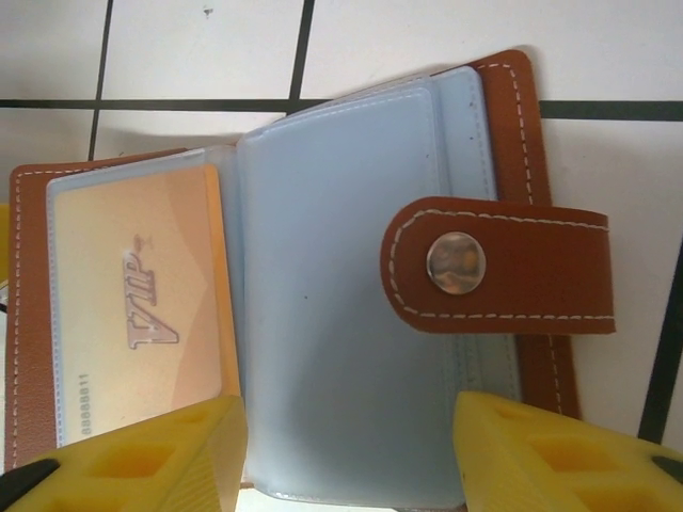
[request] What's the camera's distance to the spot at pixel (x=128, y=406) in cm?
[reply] Approximately 12.0 centimetres.
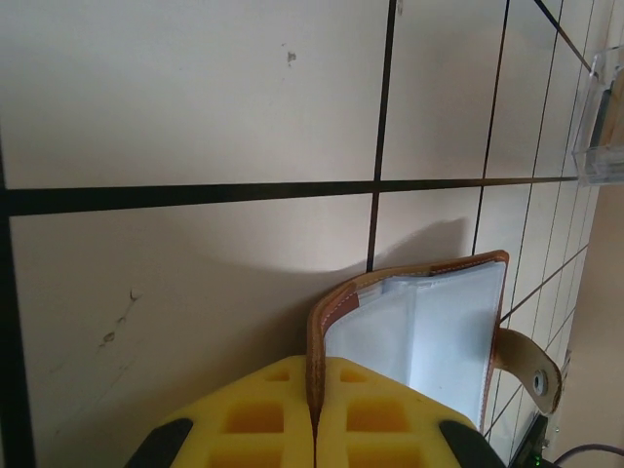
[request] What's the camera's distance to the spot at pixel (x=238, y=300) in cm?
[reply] Approximately 9.2 centimetres.
